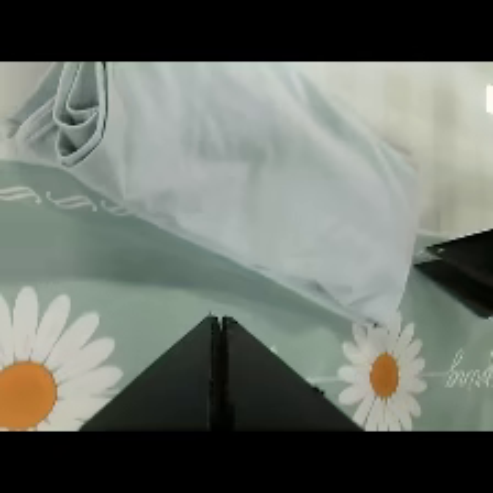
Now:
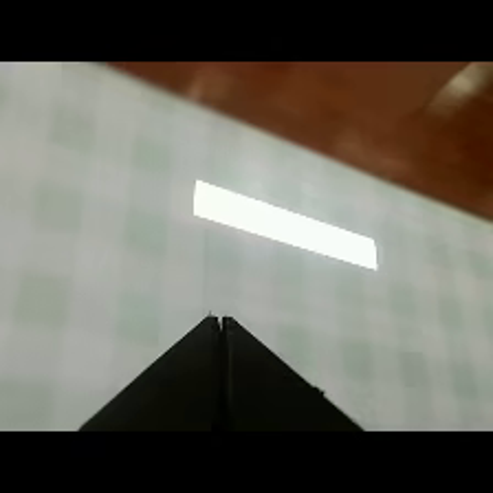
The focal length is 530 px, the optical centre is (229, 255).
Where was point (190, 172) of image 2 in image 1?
out of view
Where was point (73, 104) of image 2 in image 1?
out of view
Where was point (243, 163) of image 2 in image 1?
out of view
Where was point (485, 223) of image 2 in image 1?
out of view
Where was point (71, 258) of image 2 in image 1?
out of view
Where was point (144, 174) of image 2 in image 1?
out of view
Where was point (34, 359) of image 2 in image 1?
out of view
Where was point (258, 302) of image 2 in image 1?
out of view
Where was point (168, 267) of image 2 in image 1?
out of view
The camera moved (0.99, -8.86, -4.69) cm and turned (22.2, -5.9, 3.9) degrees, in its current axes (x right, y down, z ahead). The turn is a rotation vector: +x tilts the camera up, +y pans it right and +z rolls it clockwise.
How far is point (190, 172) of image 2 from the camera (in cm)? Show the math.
In image 1: out of view, so can't triangulate
Estimated depth ~ 51.5 cm
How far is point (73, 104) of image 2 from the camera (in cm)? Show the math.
In image 1: out of view, so can't triangulate
Estimated depth ~ 48.6 cm
